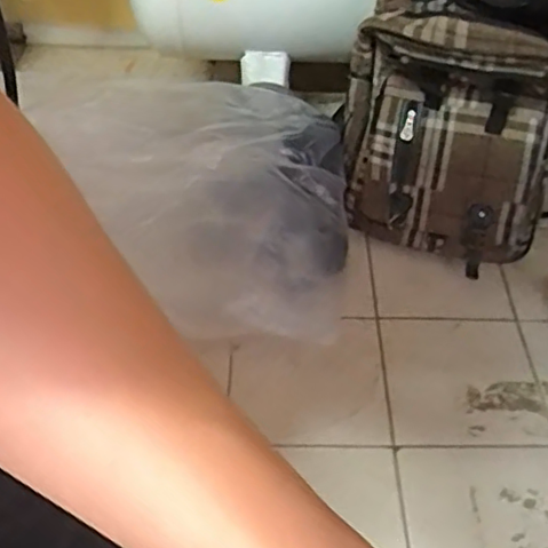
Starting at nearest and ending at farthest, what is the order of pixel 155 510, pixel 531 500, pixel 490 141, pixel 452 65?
1. pixel 155 510
2. pixel 531 500
3. pixel 452 65
4. pixel 490 141

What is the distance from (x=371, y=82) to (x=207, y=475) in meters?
0.871

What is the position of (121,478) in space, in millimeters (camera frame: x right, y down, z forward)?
(-42, 57, 193)

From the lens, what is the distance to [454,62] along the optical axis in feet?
2.649

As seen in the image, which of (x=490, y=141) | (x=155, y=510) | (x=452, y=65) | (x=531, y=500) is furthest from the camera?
(x=490, y=141)

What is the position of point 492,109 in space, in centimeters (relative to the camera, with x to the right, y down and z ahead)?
(30.4, -22.9, 91.6)

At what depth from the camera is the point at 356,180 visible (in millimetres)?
1004

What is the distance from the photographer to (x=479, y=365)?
0.854 meters

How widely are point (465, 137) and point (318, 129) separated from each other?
0.208m

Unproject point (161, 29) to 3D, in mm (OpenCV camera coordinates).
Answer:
(-167, -367, 1011)

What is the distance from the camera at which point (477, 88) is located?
0.898 meters

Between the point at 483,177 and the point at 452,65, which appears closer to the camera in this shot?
the point at 452,65

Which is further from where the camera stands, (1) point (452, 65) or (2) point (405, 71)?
(2) point (405, 71)

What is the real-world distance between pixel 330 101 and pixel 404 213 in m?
0.435

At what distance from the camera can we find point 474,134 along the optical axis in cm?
92.5

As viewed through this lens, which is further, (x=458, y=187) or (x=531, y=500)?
(x=458, y=187)

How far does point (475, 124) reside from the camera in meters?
0.922

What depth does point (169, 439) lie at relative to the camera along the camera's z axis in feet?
0.631

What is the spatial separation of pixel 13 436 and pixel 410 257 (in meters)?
0.837

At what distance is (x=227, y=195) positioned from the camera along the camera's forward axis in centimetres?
86.5

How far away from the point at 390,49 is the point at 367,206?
0.241 metres

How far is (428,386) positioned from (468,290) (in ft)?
0.590

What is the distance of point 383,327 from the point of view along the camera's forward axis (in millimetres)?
918
